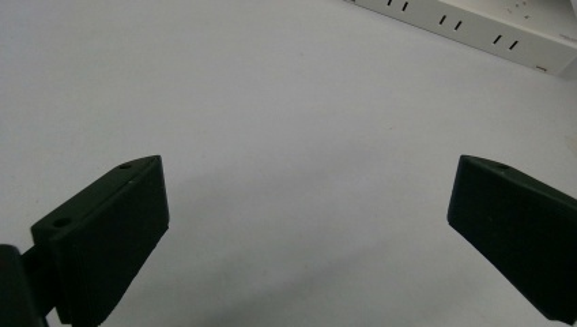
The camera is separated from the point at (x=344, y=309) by 12.2 centimeters.
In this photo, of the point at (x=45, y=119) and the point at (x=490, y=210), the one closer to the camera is the point at (x=490, y=210).
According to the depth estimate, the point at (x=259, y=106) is 17.0 centimeters from the camera.
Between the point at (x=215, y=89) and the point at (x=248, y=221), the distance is 8.3 centimeters.
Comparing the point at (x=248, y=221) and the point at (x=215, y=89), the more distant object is the point at (x=215, y=89).
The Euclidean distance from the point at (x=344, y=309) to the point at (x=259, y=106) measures 11.2 centimeters.
